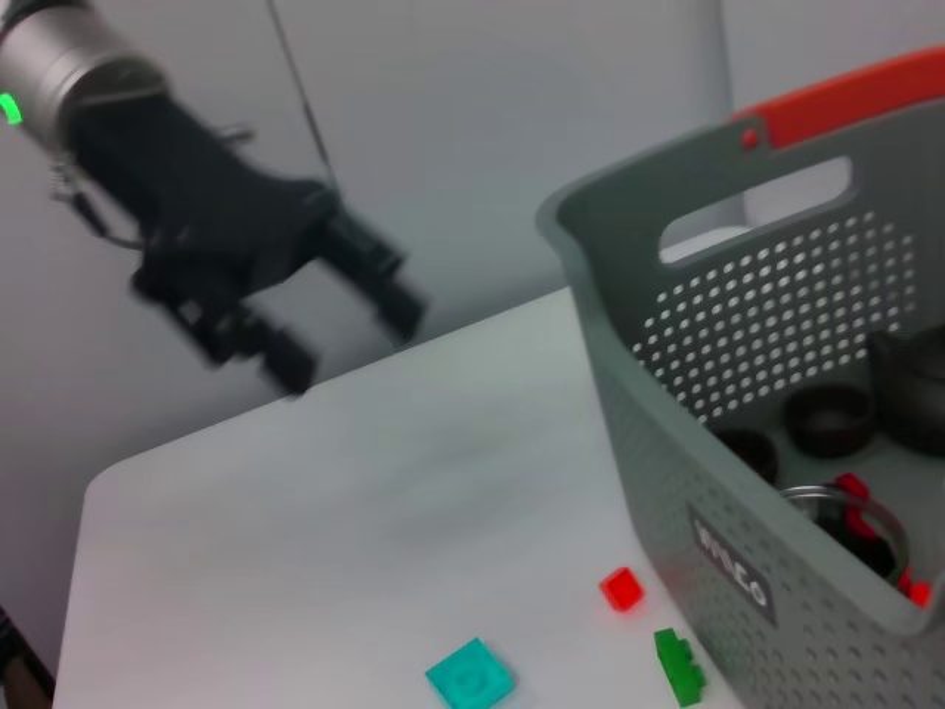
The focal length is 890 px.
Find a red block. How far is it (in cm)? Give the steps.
Pixel: (622, 588)
Opposite edges: (612, 574), (634, 606)
Apparent size = sqrt((634 - 612)**2 + (606 - 574)**2) = 39 px
True size ~ 1.9 cm
Depth = focal length * true size / apparent size = 890 * 1.9 / 39 = 43.4 cm
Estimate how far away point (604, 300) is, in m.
0.453
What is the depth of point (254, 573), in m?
0.561
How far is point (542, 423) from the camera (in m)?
0.611
